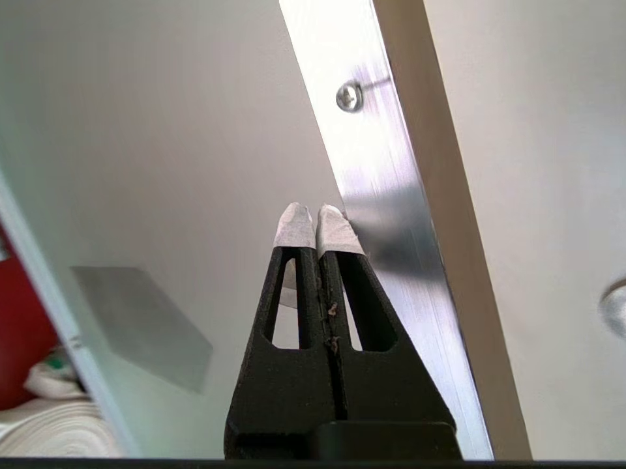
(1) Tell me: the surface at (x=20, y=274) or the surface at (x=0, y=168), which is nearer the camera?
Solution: Pretty sure it's the surface at (x=0, y=168).
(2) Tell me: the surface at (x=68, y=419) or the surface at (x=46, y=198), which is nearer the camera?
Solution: Pretty sure it's the surface at (x=46, y=198).
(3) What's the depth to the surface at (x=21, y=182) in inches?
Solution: Estimated at 18.9 in.
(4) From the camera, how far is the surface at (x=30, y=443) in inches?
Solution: Looks like 21.0 in.
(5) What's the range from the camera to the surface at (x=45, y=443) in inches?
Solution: It's about 21.5 in away.
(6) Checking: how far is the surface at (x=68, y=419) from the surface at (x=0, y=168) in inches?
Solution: Close to 14.4 in.
